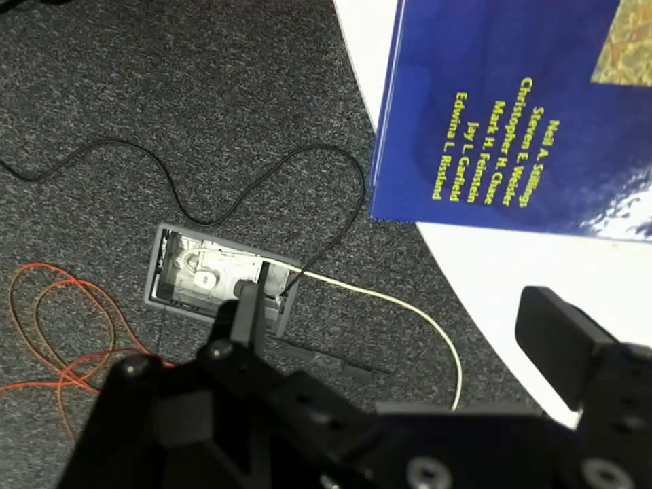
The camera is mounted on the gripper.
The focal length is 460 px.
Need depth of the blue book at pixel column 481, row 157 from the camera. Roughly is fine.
22 centimeters
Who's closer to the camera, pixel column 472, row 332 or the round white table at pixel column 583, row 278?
the round white table at pixel column 583, row 278
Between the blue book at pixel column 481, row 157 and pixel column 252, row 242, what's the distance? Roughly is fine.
85 centimeters
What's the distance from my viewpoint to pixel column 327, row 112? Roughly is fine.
94 centimeters
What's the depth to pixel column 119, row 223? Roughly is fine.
102 centimeters
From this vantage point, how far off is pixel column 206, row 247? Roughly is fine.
105 centimeters
